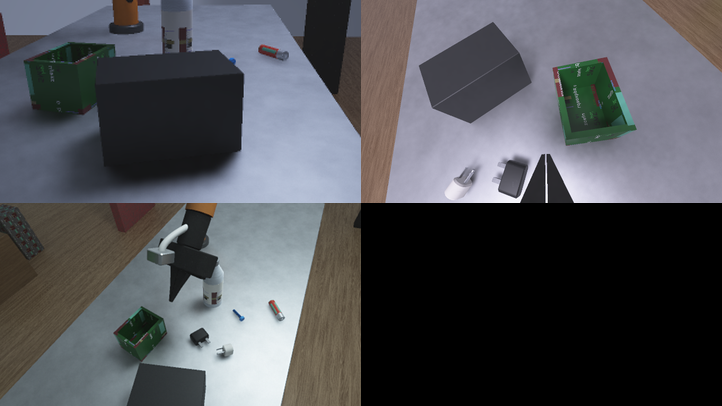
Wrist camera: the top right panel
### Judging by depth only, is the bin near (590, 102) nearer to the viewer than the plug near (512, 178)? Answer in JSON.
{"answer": false}

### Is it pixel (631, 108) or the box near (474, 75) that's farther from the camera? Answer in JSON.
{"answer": "pixel (631, 108)"}

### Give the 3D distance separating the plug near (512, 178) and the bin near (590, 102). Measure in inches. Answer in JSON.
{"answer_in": 6.8}

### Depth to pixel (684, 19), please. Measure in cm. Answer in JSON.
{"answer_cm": 139.6}

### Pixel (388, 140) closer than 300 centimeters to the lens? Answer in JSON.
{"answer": true}

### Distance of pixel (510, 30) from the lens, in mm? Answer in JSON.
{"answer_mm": 353}

